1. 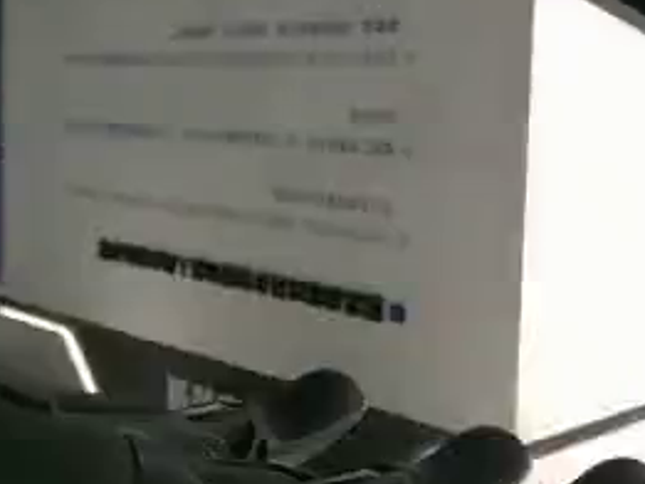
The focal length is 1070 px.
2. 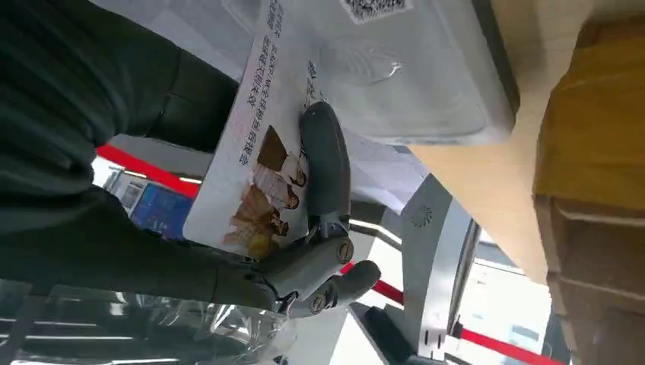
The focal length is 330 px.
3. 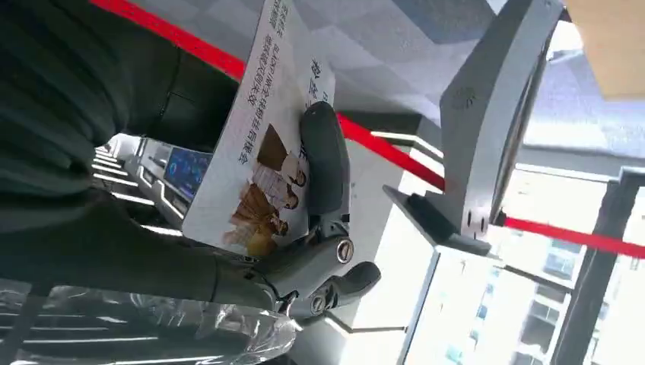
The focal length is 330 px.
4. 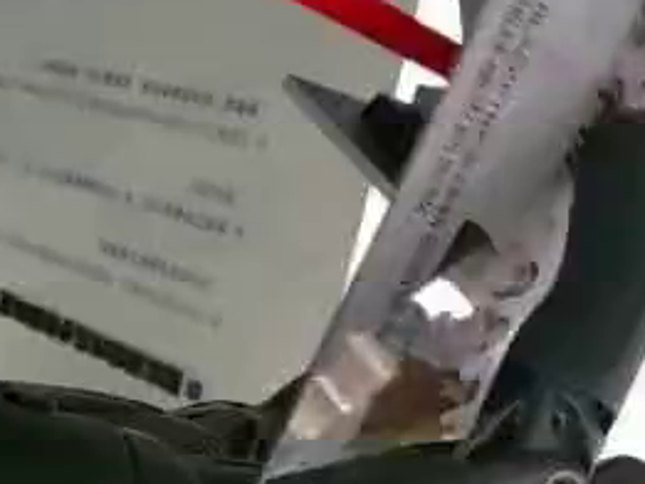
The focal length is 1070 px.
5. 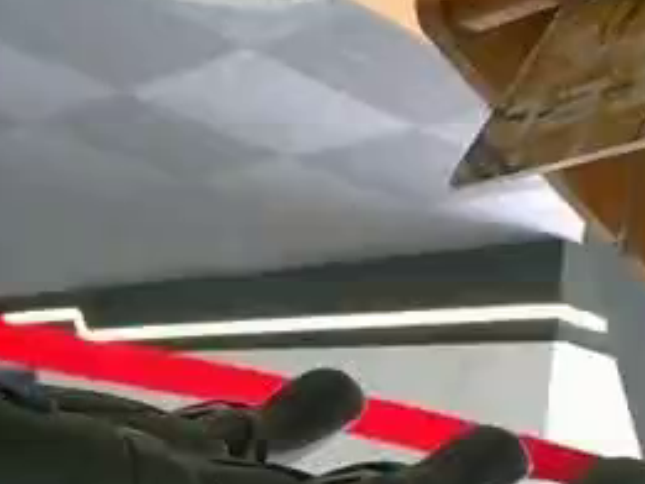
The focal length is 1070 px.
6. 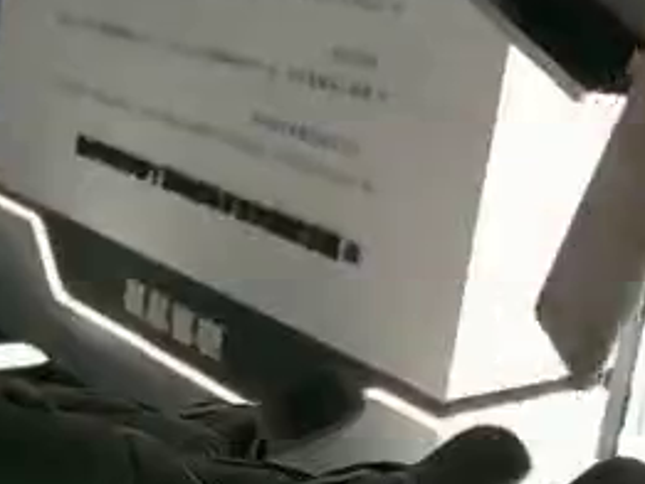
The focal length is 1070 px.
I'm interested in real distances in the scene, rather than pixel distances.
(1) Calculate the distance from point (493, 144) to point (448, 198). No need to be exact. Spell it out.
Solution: twenty-two centimetres
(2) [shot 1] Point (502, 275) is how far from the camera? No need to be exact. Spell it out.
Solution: three hundred eight centimetres
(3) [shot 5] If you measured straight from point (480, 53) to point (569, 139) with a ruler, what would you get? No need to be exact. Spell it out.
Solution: six centimetres
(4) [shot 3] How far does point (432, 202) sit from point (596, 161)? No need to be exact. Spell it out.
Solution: two hundred thirty-two centimetres
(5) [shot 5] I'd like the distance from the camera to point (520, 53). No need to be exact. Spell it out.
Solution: eighteen centimetres
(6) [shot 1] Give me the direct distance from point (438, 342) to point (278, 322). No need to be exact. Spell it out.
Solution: seventy-two centimetres
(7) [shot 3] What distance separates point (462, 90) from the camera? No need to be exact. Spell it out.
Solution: one hundred seventeen centimetres
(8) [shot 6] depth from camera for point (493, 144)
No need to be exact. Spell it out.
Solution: three hundred eight centimetres
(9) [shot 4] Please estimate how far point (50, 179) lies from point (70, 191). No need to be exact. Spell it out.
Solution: thirteen centimetres
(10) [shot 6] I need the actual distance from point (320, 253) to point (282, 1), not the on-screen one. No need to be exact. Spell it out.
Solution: eighty-eight centimetres
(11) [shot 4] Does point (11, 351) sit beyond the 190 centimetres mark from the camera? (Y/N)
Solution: Y
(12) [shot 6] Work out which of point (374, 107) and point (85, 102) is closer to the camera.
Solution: point (374, 107)
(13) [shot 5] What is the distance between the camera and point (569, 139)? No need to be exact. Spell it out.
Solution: twelve centimetres
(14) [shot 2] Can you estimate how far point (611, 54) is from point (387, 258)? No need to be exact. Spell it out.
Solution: three hundred twenty-one centimetres
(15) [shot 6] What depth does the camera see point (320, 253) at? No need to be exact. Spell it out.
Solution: three hundred fifty-eight centimetres
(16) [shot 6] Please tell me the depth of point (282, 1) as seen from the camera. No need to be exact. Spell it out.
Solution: three hundred seventy centimetres
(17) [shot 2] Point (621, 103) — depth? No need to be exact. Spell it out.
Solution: nine centimetres
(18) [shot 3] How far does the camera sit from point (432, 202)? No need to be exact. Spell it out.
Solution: one hundred sixteen centimetres
